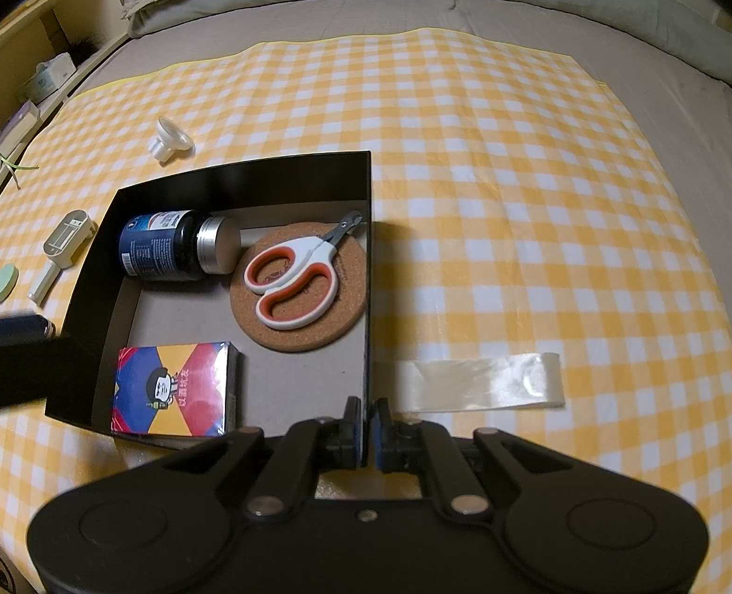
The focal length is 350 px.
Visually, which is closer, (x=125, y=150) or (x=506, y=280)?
(x=506, y=280)

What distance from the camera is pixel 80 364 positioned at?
0.566 ft

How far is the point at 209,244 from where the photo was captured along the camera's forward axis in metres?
0.21

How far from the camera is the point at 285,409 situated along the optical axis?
19.9 cm

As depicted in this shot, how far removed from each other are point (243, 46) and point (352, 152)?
47.9 cm

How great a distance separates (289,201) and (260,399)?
0.450ft

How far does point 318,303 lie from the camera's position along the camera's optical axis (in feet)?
0.70

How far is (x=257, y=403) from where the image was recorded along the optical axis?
0.659 feet

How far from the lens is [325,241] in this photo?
237 millimetres

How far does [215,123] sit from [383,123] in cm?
20.1

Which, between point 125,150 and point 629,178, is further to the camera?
point 125,150

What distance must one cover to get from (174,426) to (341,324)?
123 millimetres

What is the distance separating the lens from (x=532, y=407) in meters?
0.19

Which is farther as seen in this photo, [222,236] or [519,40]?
[519,40]

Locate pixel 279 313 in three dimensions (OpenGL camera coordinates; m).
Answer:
(-0.056, -0.010, -0.219)

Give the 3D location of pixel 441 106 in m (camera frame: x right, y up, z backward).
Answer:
(0.079, 0.202, -0.324)

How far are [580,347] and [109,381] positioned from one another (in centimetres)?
33.4

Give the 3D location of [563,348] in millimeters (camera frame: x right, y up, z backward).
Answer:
(131, -33, -203)

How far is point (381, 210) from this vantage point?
0.26m

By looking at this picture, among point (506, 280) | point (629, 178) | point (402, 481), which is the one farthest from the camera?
point (629, 178)

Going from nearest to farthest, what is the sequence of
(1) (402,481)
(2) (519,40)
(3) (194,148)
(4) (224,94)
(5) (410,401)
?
(1) (402,481), (5) (410,401), (3) (194,148), (4) (224,94), (2) (519,40)

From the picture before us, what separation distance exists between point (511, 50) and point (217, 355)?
556 millimetres

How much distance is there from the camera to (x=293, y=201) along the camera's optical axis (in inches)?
9.43
